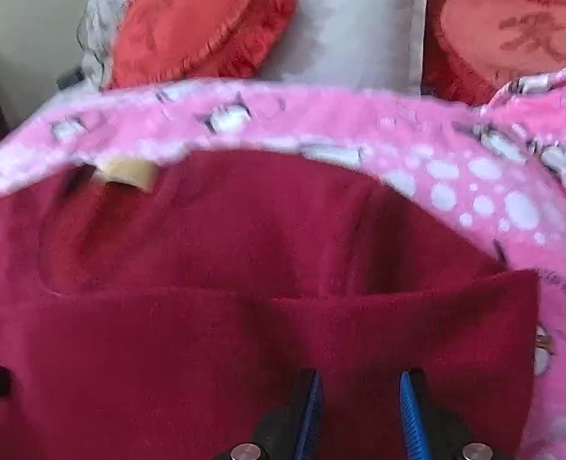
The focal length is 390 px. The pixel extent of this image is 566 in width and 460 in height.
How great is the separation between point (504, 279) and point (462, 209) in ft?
0.16

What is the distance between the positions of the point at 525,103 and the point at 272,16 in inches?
14.86

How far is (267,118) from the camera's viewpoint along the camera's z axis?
264 mm

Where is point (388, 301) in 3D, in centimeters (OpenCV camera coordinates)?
(3.4, 2.3, 12.1)

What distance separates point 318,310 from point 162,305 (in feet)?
0.21

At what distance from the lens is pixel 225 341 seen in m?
0.14

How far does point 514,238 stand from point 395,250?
60 millimetres

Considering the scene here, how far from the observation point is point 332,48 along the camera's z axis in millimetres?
540

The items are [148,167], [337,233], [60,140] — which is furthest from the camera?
[60,140]

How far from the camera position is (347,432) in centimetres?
10.8

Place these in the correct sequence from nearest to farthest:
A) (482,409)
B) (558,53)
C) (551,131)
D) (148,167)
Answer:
1. (482,409)
2. (148,167)
3. (551,131)
4. (558,53)

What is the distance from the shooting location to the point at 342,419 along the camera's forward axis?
111 millimetres

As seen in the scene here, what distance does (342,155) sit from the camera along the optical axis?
0.658ft

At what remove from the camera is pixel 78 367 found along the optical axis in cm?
14.8

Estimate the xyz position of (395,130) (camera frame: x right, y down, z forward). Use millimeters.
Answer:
(66, -62, 222)

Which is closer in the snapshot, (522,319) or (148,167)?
(522,319)

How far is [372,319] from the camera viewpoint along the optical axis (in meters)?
0.12

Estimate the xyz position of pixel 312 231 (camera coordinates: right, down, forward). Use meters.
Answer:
(0.011, 0.000, 0.148)

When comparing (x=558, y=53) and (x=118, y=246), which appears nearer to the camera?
(x=118, y=246)

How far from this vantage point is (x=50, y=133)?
33.5 cm

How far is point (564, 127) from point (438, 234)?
0.733ft

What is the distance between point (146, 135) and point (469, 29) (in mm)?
534

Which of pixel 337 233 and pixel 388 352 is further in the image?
pixel 337 233
